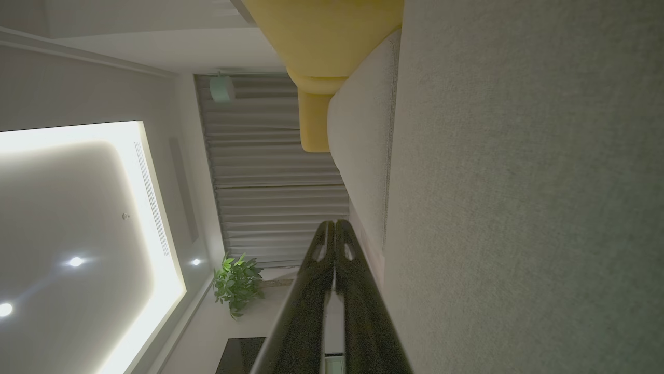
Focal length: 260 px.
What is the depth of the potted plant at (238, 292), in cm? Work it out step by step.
Actual size ≈ 76.8 cm
Opposite edges: (236, 258), (240, 315)
Size in the image = √((240 - 236)² + (315 - 258)²) = 57 px
Distance = focal length · actual size / size in the image = 260 · 76.8 / 57 = 350.3 cm
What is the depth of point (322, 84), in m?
1.669
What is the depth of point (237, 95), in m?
3.468
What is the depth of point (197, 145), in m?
3.551
